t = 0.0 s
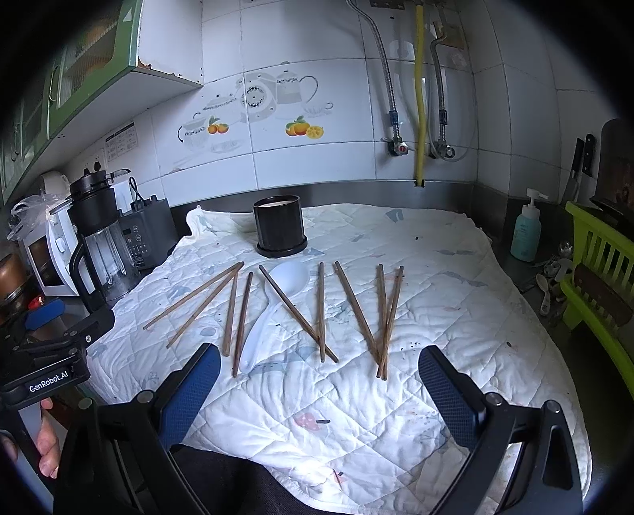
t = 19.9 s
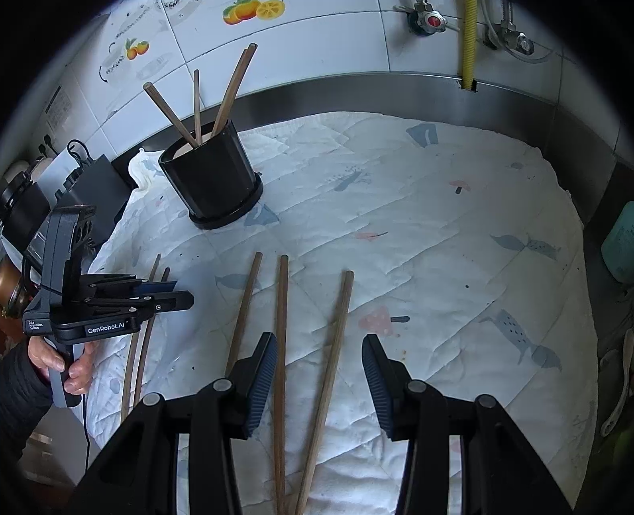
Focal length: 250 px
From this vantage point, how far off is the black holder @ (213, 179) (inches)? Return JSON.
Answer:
{"answer_in": 10.0}
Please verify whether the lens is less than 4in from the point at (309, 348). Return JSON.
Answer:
{"answer": false}
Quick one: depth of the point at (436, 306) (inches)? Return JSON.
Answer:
{"answer_in": 6.9}
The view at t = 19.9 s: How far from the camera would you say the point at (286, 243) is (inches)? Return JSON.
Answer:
{"answer_in": 10.0}
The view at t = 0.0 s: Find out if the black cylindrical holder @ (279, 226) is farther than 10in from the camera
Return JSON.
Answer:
{"answer": true}
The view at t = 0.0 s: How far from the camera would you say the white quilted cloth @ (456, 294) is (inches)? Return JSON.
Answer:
{"answer_in": 13.1}
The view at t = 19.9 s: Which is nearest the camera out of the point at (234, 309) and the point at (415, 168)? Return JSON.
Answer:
{"answer": "point at (234, 309)"}
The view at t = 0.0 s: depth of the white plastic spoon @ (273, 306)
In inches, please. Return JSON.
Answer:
{"answer_in": 14.0}
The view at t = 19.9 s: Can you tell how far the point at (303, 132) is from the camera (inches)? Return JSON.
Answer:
{"answer_in": 14.3}
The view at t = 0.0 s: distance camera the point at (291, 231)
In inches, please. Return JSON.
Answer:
{"answer_in": 19.9}
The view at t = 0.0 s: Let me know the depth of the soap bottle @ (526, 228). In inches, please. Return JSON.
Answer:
{"answer_in": 15.4}
